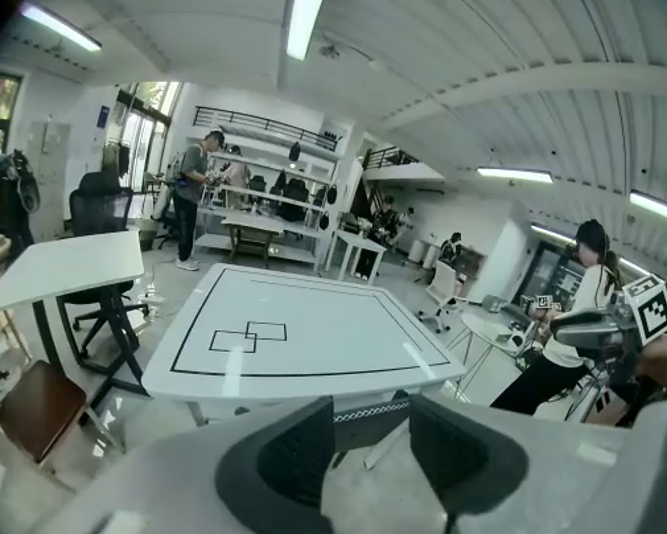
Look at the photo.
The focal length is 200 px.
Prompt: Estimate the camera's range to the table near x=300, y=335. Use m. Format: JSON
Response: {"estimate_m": 0.48}

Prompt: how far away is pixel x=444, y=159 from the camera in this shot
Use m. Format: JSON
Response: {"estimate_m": 3.55}

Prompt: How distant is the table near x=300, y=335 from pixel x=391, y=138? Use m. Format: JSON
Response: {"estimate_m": 4.02}

